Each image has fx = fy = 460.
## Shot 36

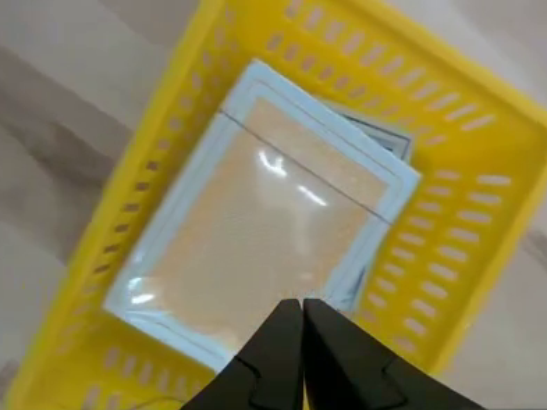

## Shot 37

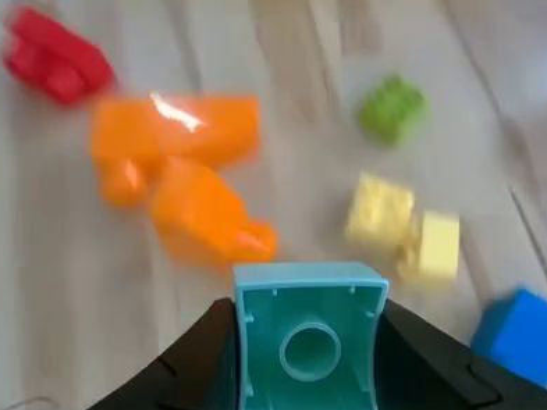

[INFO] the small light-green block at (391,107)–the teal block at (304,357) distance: 220 mm
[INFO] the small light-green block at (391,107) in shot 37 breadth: 40 mm
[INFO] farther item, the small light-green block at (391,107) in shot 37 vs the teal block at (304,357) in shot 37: the small light-green block
